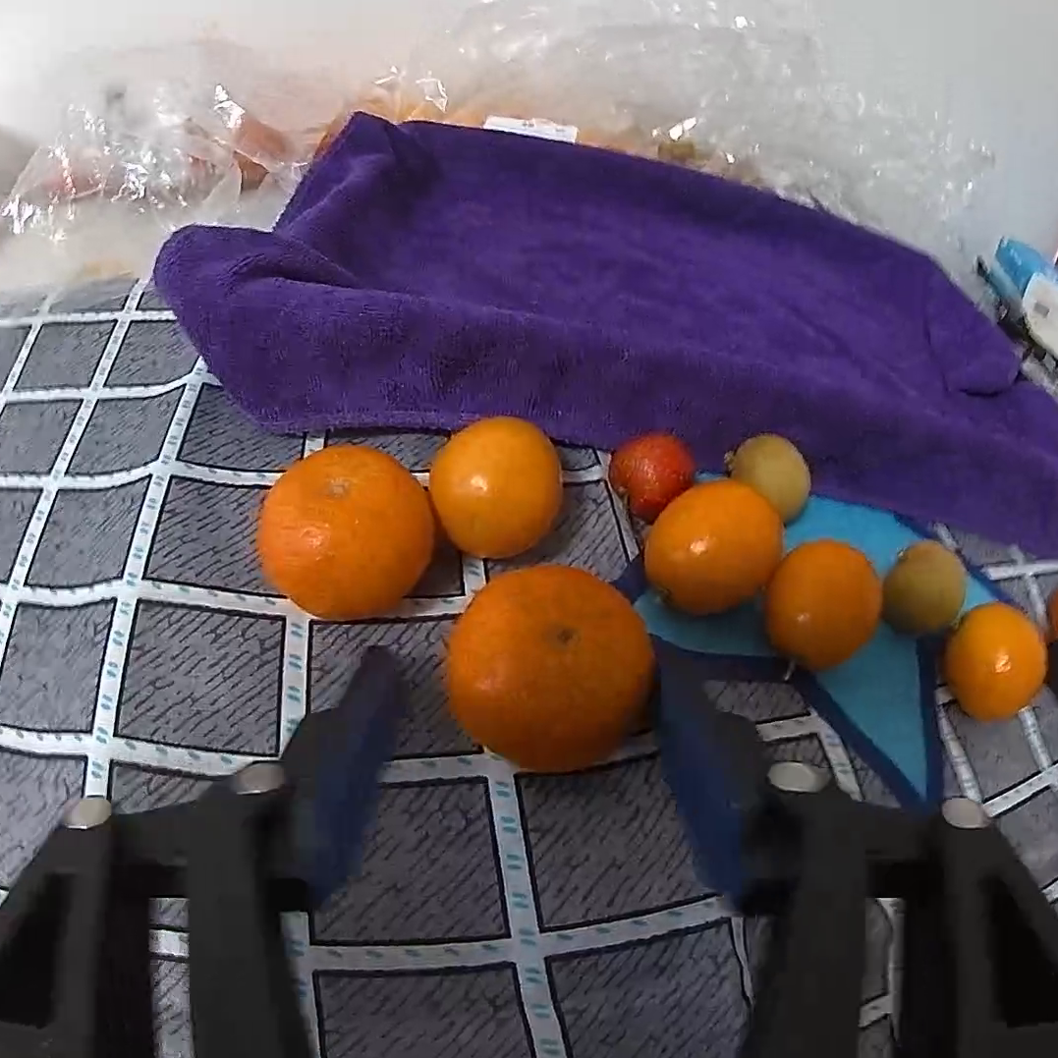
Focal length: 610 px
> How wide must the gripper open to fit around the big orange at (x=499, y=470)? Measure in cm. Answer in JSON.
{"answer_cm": 3.1}
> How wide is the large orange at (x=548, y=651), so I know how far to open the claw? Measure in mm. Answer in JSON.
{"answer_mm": 38}
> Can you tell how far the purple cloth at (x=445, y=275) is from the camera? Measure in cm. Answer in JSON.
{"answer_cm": 22.7}
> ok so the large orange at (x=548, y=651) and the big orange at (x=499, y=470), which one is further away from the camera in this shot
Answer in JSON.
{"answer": "big orange"}
